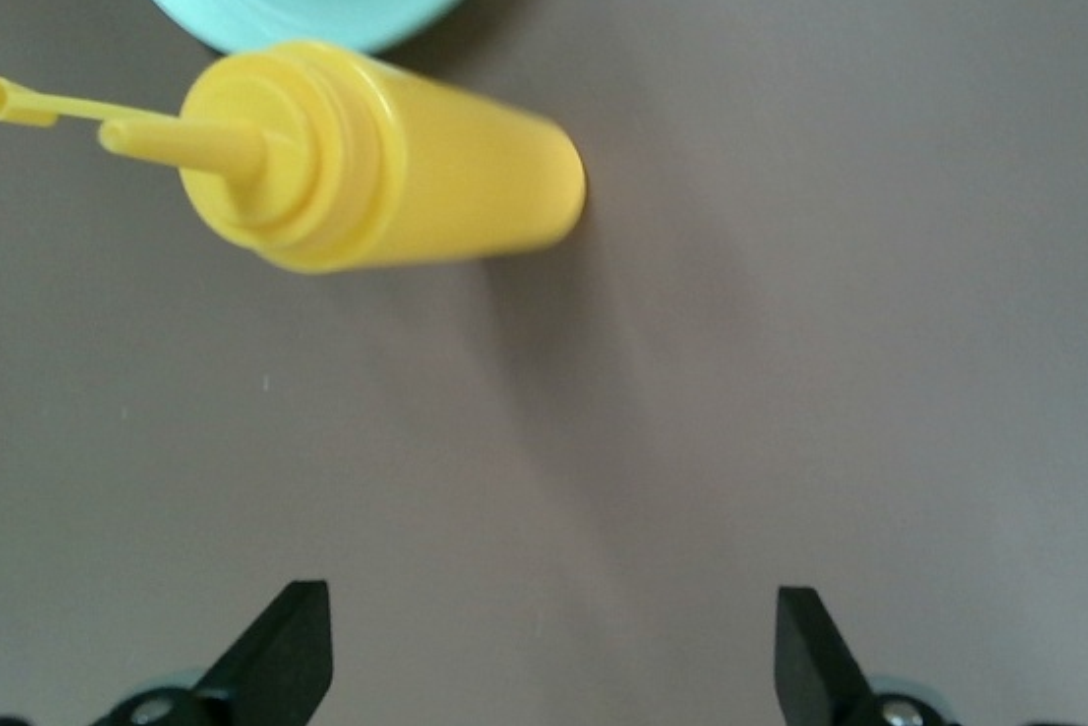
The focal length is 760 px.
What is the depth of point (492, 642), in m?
0.312
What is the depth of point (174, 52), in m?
0.328
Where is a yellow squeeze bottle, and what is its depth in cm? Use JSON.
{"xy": [327, 160], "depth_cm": 14.3}
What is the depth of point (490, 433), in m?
0.303
